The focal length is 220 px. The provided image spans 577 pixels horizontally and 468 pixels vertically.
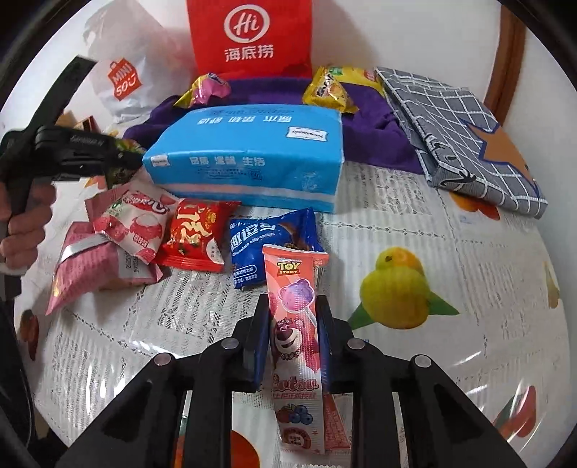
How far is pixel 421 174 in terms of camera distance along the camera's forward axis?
211mm

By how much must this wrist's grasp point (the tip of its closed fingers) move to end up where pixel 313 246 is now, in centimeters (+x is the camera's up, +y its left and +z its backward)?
(3.6, -1.2, -1.1)

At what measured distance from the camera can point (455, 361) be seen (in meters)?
0.103

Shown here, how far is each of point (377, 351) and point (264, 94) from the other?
40.5 centimetres

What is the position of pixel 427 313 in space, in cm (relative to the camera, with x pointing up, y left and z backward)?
(-4.6, -9.0, -12.4)

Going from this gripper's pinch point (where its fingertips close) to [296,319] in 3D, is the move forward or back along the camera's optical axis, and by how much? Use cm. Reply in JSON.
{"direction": "back", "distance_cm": 2.8}

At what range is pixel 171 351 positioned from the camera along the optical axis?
0.108 meters

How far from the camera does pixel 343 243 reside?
0.157 meters

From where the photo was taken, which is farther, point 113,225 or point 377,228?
point 377,228

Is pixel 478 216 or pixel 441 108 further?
pixel 441 108

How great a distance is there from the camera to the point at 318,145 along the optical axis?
131 millimetres

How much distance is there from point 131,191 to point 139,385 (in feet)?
0.528

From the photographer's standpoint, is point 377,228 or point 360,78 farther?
point 360,78

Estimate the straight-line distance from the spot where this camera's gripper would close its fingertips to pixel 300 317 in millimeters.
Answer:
28

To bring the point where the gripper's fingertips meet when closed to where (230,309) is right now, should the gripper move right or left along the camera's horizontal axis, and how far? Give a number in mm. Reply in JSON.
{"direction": "left", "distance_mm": 39}

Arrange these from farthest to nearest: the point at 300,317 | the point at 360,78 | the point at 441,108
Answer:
1. the point at 360,78
2. the point at 441,108
3. the point at 300,317

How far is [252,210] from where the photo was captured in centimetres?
17.4

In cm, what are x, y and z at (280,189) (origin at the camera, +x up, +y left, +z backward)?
(4.0, 0.9, -15.4)

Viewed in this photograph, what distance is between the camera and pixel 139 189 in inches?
6.18

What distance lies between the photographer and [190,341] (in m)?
0.113

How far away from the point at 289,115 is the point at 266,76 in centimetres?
27.8

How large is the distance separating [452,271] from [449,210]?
0.072 m

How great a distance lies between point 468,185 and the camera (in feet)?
0.565

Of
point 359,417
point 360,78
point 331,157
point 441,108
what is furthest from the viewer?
point 360,78

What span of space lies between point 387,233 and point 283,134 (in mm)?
107

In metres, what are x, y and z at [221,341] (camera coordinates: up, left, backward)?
(-0.038, 0.028, -0.078)

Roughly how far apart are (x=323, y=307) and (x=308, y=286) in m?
0.013
